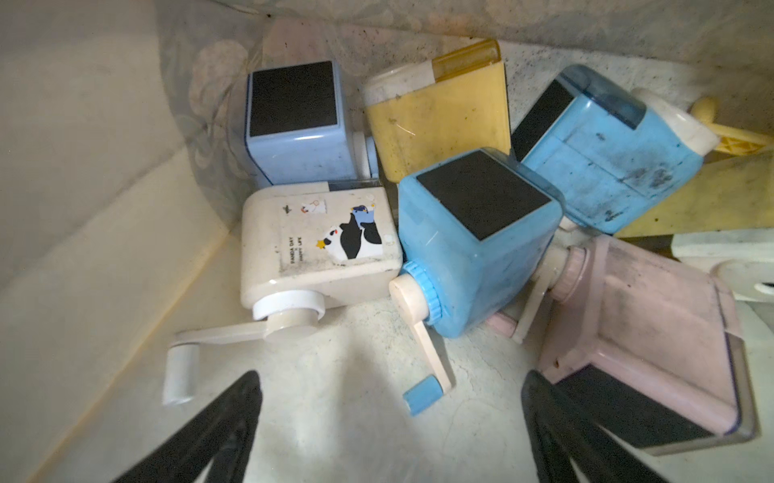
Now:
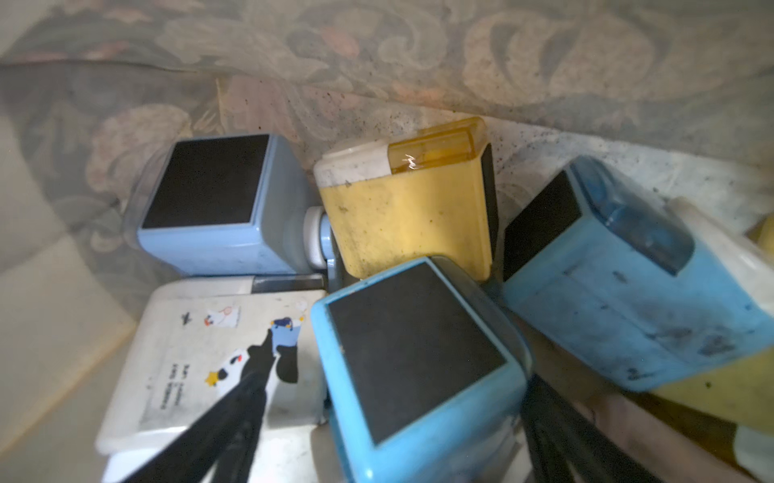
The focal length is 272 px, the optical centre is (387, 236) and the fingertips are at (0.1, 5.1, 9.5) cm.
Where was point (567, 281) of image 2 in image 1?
[565, 148]
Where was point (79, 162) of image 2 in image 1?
[185, 85]
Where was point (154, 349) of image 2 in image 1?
[270, 230]
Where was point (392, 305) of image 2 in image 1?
[465, 174]
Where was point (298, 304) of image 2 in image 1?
[367, 196]
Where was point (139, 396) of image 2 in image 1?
[272, 257]
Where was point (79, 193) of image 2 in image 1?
[186, 113]
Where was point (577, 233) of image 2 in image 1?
[572, 110]
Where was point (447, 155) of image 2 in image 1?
[479, 61]
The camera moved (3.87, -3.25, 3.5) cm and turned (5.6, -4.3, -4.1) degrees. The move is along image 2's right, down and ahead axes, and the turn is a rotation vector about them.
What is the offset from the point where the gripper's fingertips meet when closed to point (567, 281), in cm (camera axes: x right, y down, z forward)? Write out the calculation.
Same point in image 1: (565, 148)
Lens distortion: small, but non-square pixels can throw off triangulation
Estimated depth ≈ 9.8 cm
Right of the camera = (x − centre x) × depth ÷ focal length = (567 − 387) × 9.8 ÷ 272 = 6.5 cm
Down from the camera = (y − centre y) × depth ÷ focal length = (281 − 236) × 9.8 ÷ 272 = 1.6 cm
From the fingertips = (right, down, depth) − fingertips = (6.5, 1.6, 9.8) − (0.1, 5.1, 9.5) = (6.4, -3.5, 0.3) cm
Between the fingers? no
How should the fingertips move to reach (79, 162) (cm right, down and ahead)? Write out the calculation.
Same point in image 1: (185, 85)
Lens distortion: small
Corrected for the turn = (185, 85) rotated by (-5.6, 4.3, 4.1) degrees = (233, 112)
Disparity in x = 233 − 79 = 154 px
Pixels from centre = 233 − 387 = -154 px
Depth = (focal length × move right − pixels from centre × move ahead) ÷ disparity = (272 × 3.87 − (-154) × 3.5) ÷ 154 = (1052.64 − (-539)) ÷ 154 = 1591.64 ÷ 154 = 10.3 cm
Right of the camera ≈ -11.8 cm
Down from the camera ≈ -2.6 cm
From the fingertips = (right, down, depth) − fingertips = (-11.8, -2.6, 10.3) − (0.1, 5.1, 9.5) = (-11.9, -7.7, 0.8) cm
Between the fingers? no
